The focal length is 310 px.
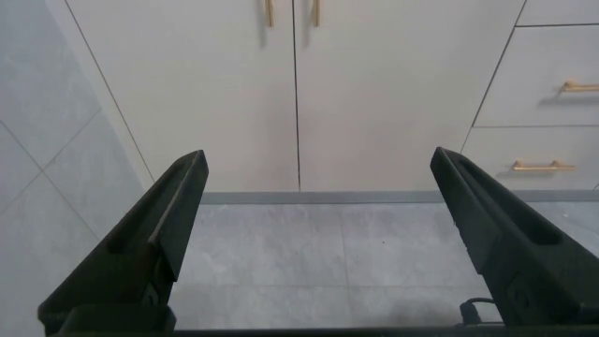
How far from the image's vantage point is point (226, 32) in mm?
553

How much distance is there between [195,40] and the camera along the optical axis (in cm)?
56.5

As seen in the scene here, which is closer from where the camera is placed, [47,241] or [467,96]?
[47,241]

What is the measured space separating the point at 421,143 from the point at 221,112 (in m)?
0.48

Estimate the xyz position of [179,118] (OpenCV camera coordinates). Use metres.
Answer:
(-0.264, -0.122, 0.689)

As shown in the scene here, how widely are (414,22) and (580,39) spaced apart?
328mm

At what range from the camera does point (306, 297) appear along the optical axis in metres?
0.78

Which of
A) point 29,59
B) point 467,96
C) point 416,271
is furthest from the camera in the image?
point 416,271

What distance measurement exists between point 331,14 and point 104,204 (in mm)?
622

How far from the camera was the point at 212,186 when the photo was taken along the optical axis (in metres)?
0.85

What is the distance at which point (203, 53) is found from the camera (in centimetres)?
58.2

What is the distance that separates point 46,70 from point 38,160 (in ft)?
0.52

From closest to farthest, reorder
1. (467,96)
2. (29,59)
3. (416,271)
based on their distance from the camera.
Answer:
1. (29,59)
2. (467,96)
3. (416,271)

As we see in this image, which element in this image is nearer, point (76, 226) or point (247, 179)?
point (76, 226)

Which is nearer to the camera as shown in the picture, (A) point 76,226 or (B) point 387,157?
(A) point 76,226

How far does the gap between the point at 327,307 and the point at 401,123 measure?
1.592 ft

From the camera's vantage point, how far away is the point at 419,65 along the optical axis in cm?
59.7

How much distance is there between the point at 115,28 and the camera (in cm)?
55.0

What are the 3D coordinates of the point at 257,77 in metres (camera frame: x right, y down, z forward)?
(-0.076, -0.193, 0.617)

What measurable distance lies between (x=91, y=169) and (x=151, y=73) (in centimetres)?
23.9

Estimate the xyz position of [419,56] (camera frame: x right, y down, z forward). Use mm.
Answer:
(241, -224, 583)

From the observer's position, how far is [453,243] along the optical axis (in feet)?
2.79

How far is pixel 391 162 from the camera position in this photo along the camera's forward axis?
78.3 centimetres
